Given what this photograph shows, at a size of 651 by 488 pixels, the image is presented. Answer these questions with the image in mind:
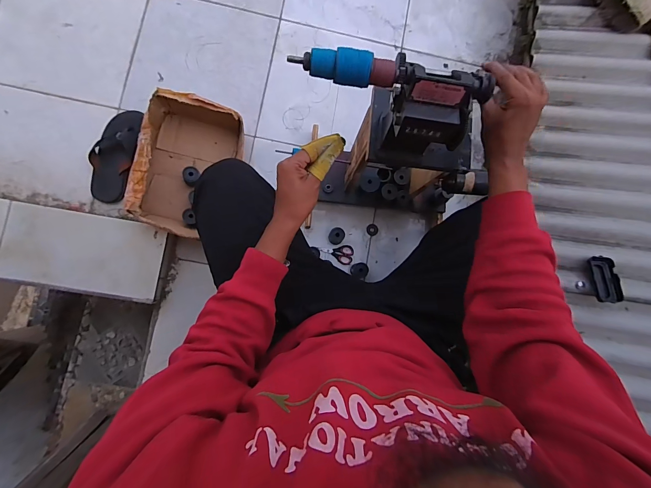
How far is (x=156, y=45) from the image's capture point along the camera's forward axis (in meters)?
0.97

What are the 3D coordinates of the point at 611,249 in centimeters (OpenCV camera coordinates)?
(70.7, 1.4, 78.8)

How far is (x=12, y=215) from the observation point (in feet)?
2.76

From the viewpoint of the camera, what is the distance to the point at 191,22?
3.245 feet

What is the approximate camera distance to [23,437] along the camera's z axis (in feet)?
4.59

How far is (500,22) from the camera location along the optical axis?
109.1 centimetres

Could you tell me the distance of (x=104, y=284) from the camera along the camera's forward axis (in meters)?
0.83

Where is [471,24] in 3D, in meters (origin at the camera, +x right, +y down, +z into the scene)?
(0.492, -0.742, 1.078)

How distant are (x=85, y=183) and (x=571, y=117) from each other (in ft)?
4.46

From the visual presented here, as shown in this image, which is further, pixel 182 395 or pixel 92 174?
pixel 92 174

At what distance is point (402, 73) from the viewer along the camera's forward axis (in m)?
0.43

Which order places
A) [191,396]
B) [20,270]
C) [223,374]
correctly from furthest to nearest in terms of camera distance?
[20,270] > [223,374] > [191,396]

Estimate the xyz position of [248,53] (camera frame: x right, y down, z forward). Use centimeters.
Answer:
(-24.1, -59.5, 99.5)

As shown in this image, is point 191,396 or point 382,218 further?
point 382,218

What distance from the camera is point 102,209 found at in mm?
901

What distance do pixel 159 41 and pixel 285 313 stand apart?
95.6 cm

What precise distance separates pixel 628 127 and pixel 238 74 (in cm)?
109.8

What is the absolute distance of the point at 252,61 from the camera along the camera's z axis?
995mm

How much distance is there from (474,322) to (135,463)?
429 mm

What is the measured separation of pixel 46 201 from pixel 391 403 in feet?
3.46

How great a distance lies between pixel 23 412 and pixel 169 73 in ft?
5.61

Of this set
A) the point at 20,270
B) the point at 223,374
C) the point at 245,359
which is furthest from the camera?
the point at 20,270

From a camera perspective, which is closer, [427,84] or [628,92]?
[427,84]
